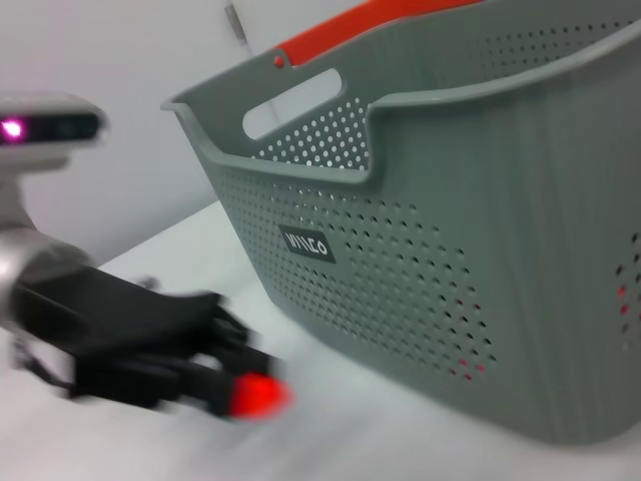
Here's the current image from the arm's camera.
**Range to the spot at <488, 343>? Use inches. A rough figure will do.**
Around 12 inches.

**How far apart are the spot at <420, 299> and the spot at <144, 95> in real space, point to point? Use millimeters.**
My estimate is 622 millimeters.

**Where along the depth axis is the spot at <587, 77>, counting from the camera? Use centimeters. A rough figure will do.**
Its depth is about 20 centimeters.

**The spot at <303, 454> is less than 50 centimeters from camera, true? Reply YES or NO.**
YES

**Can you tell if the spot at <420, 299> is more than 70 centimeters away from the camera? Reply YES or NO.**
NO

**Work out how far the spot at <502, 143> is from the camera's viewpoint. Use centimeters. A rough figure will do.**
22 centimeters.

